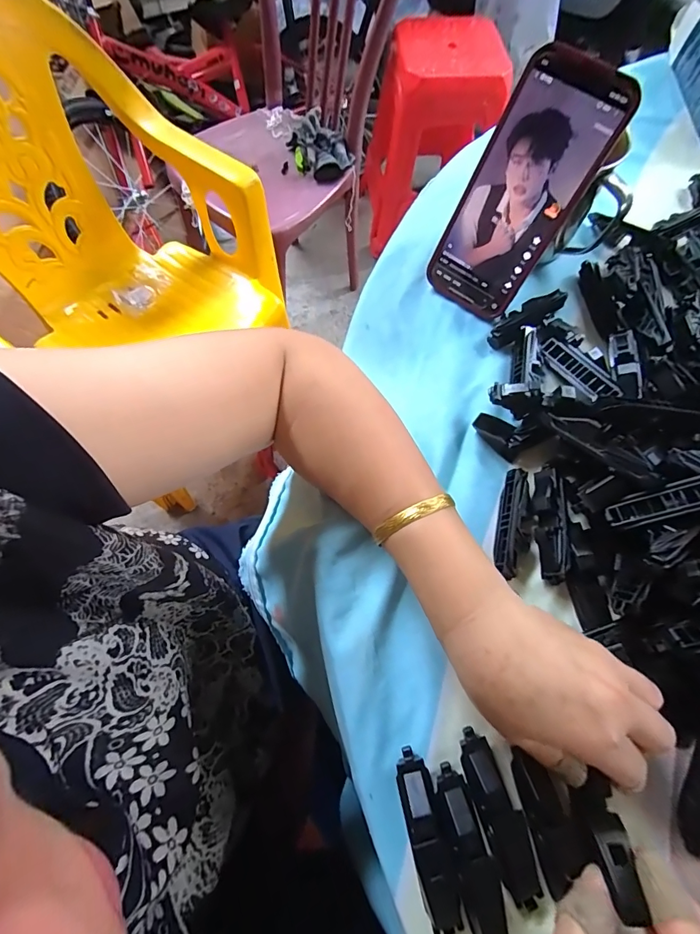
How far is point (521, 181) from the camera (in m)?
0.312
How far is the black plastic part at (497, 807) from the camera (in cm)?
23.0
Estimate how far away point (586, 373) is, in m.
0.319
